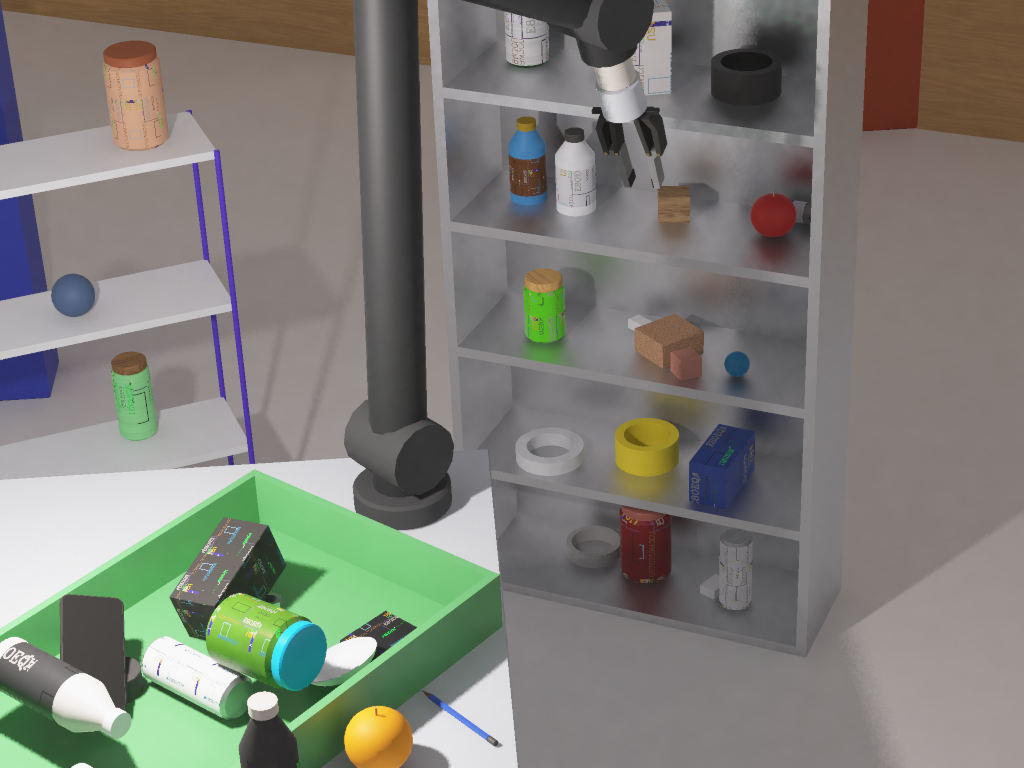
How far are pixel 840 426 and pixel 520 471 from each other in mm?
528

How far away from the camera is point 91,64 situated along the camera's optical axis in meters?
5.89

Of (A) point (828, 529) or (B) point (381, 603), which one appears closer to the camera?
(B) point (381, 603)

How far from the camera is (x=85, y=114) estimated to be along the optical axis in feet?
18.35

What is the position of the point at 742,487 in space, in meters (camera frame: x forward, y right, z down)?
(3.525, 0.372, 0.167)

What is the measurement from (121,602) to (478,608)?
0.41 metres

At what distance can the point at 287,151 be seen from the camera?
5342mm

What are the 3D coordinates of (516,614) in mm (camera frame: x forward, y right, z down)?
(3655, 8, 386)

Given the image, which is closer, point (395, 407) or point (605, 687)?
point (395, 407)

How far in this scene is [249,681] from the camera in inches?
96.32

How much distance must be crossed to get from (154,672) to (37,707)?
6.13 inches

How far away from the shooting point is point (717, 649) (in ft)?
11.65

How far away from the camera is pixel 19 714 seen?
2.48 metres

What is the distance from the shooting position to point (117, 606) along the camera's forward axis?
2.52m

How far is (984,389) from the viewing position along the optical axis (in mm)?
4234

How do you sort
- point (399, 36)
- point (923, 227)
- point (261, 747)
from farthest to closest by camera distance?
point (923, 227)
point (399, 36)
point (261, 747)

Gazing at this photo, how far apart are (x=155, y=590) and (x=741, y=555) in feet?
3.92
